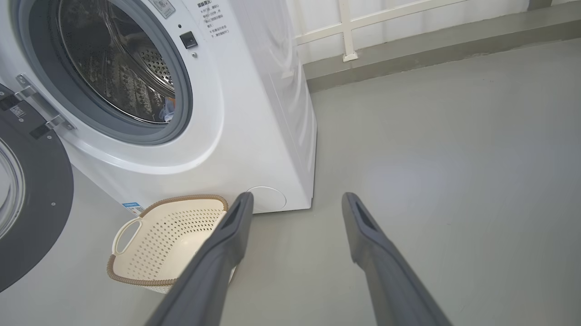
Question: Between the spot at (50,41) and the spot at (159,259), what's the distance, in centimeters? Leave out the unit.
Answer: 55.1

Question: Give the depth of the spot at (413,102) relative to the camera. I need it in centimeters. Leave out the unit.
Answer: 81.7

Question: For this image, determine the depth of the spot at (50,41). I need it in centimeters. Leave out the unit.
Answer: 40.7

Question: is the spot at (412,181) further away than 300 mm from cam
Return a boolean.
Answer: True

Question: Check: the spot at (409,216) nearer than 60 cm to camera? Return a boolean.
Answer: True

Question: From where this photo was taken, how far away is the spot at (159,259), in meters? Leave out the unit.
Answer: 0.605

